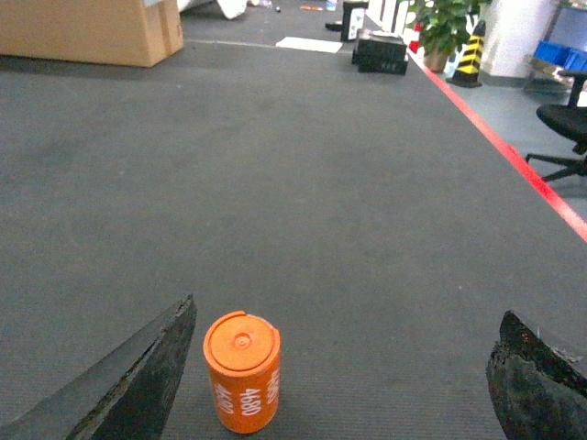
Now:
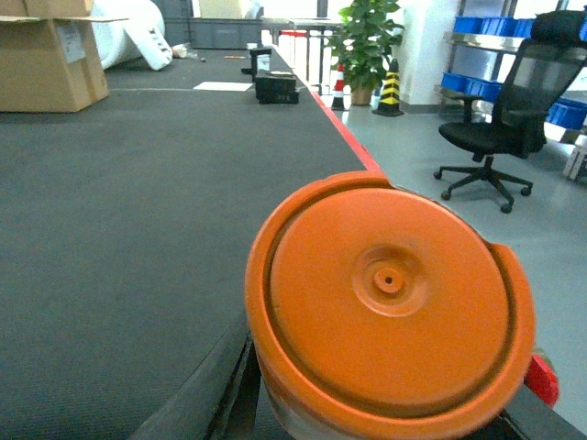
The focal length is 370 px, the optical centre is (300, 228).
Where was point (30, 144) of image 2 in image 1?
[102, 107]
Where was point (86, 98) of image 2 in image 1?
[161, 50]
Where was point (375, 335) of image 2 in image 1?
out of view
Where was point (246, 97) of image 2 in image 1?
[339, 61]
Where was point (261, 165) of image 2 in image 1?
[387, 164]
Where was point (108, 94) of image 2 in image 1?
[182, 47]
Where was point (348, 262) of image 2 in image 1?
out of view
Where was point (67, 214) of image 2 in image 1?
[155, 224]
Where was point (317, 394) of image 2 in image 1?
out of view
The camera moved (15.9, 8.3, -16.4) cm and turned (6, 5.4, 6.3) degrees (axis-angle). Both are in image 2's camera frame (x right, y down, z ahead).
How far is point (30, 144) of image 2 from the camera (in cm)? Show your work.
In image 1: (102, 107)
Lens distortion: small
Corrected for the turn = (102, 107) rotated by (-6, -5.4, -6.3) degrees = (50, 168)
Parallax in y = 168 - 144 = 24 px
Pixels from centre = 168 - 228 = -60 px
Depth = (focal length × move down - pixels from centre × move ahead) / parallax = (370 × 8.3 - (-60) × (-16.4)) / 24 = (3071 - 984) / 24 = 2087 / 24 = 87.0 cm
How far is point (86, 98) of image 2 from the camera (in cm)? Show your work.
In image 1: (161, 50)
Lens distortion: small
Corrected for the turn = (161, 50) rotated by (-6, -5.4, -6.3) degrees = (110, 107)
Parallax in x = 110 - 86 = 24 px
Pixels from centre = 110 - 300 = -190 px
Depth = (focal length × move right - pixels from centre × move ahead) / parallax = (370 × 15.9 - (-190) × (-16.4)) / 24 = (5883 - 3116) / 24 = 2767 / 24 = 115.3 cm
